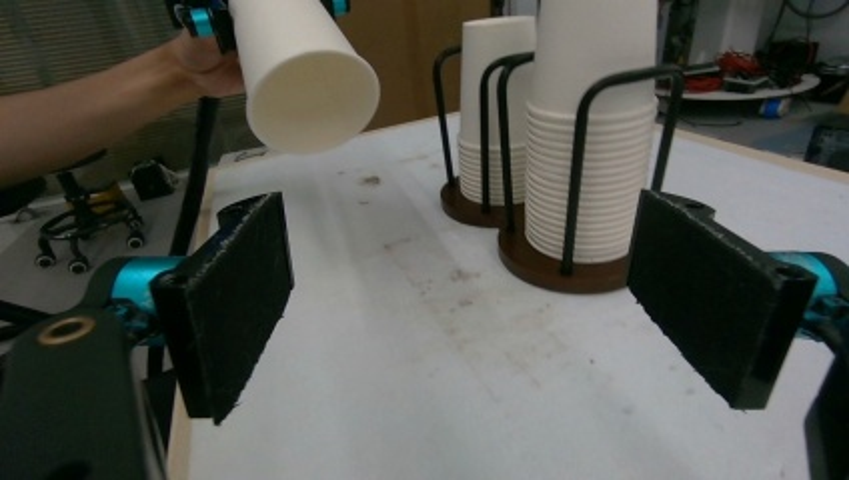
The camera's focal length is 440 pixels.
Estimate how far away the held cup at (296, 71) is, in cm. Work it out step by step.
True size ≈ 5.8 cm
Edge pixels: (244, 80), (365, 61)
Size in the image = √((365 - 244)² + (80 - 61)²) = 122 px
Depth = focal length · true size / size in the image = 440 · 5.8 / 122 = 20.9 cm
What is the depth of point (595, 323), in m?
0.247
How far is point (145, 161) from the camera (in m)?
2.543
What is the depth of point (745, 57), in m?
2.235
